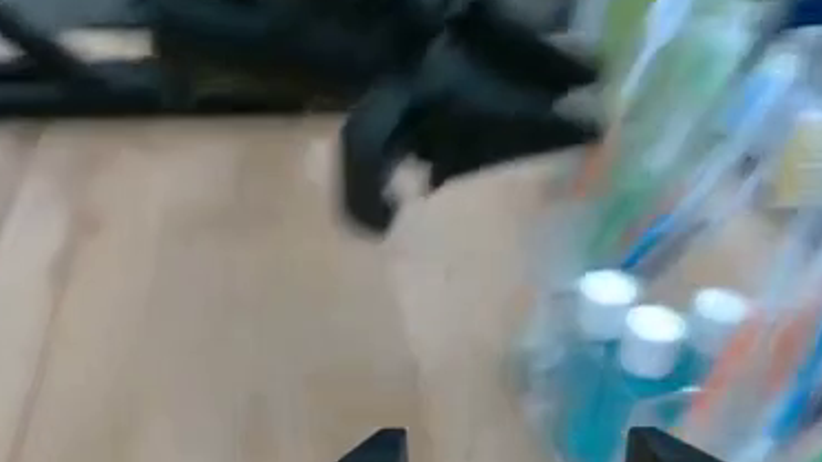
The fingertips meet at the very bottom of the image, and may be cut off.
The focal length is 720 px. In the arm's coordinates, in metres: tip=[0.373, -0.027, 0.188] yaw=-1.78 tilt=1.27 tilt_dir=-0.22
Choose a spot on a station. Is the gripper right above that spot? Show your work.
Station: pixel (732, 352)
Where the gripper would land: below the image
Gap right in the image ≈ 0.107 m
Gap up in the image ≈ 0.143 m
Image right, in the arm's axes = (cos(yaw), sin(yaw)) = (cos(-1.78), sin(-1.78)) = (-0.208, -0.978)
Image up, in the arm's axes = (-sin(yaw), cos(yaw)) = (0.978, -0.208)
Move = gap right * image right + gap up * image up = 0.107 * (-0.208, -0.978) + 0.143 * (0.978, -0.208) = (0.118, -0.134) m
Goal = tip + move = (0.373, -0.027) + (0.118, -0.134) = (0.491, -0.161) m
Distance to move = sqrt(0.118^2 + (-0.134)^2) = 0.179 m
Lined up (within 0.02 m)? 0.179 >= 0.02, so no
